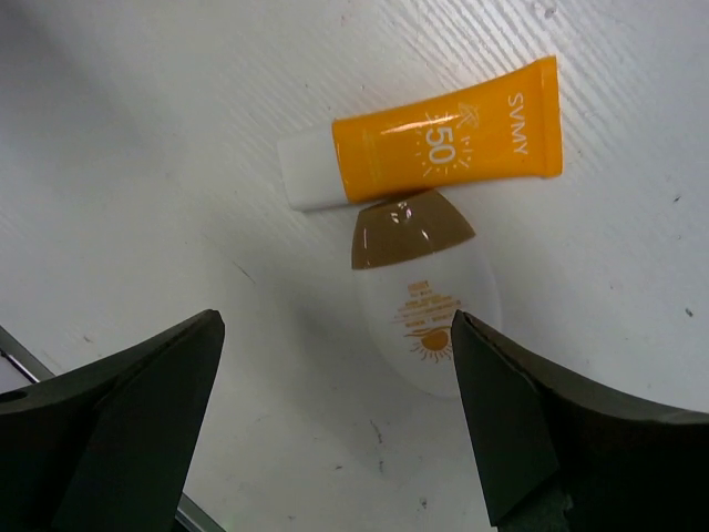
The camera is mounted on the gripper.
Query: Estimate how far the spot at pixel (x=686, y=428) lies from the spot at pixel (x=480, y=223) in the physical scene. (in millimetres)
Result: 156 mm
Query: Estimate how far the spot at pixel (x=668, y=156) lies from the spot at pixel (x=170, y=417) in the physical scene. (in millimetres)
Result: 202 mm
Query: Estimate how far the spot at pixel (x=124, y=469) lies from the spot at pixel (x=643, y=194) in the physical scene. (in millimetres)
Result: 203 mm
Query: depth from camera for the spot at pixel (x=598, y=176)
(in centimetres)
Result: 18.0 cm
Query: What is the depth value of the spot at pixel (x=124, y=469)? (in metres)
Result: 0.088 m
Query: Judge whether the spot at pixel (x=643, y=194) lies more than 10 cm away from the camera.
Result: yes
